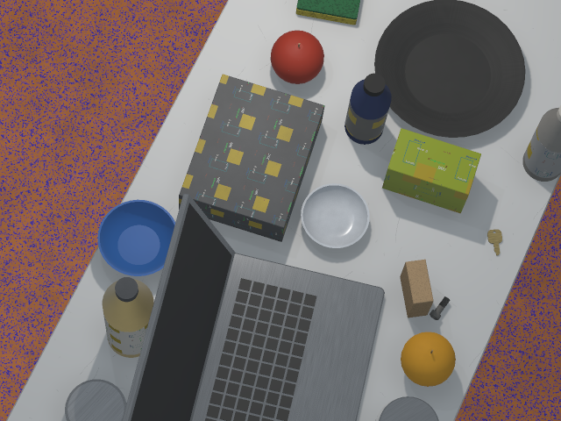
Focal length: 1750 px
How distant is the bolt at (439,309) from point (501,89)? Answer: 1.2 ft
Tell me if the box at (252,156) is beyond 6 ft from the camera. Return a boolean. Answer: true
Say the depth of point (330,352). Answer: 8.1 ft
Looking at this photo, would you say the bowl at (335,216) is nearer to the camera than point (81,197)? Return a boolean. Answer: true
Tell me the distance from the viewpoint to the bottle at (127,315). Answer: 7.5 ft
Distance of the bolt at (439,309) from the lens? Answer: 8.2 ft
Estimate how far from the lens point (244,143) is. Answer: 8.2 ft
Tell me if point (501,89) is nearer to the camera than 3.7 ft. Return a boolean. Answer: false
